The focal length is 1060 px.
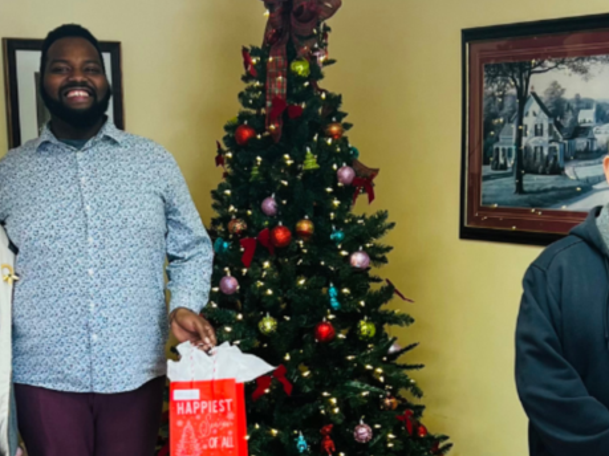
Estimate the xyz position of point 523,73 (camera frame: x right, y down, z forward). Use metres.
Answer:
(0.71, -0.50, 3.46)

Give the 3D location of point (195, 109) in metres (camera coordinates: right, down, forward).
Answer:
(-0.41, -0.45, 4.11)

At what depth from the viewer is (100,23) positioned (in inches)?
153

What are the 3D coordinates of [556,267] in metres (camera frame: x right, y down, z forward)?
(0.48, 0.07, 2.02)

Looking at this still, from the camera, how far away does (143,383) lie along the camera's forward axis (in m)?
2.77

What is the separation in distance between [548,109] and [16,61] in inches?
70.9

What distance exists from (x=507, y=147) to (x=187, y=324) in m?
1.31

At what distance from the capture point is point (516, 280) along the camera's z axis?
3514 millimetres

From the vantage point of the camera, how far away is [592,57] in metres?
3.24

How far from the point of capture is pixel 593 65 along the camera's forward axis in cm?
324

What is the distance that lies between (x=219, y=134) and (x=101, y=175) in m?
1.45

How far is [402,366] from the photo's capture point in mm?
3520

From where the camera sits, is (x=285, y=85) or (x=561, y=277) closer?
(x=561, y=277)

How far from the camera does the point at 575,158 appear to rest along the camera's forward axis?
3.30m

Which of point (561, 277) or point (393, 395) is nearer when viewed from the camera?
point (561, 277)

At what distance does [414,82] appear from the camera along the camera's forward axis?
3.91 metres

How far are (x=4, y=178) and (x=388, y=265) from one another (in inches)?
65.9

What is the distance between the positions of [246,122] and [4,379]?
1.22m

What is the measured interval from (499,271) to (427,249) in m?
0.37

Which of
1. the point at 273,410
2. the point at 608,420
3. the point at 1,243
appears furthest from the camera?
the point at 273,410

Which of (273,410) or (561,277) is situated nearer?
(561,277)

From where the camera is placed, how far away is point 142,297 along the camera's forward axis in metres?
2.76

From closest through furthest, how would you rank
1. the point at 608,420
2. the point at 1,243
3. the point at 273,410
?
the point at 608,420 < the point at 1,243 < the point at 273,410
